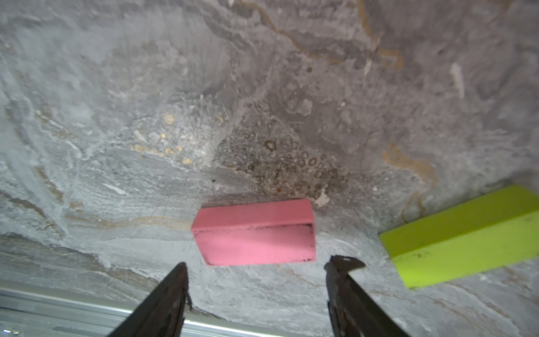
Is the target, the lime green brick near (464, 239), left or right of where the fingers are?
right
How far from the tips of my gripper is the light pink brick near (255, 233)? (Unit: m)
0.023 m
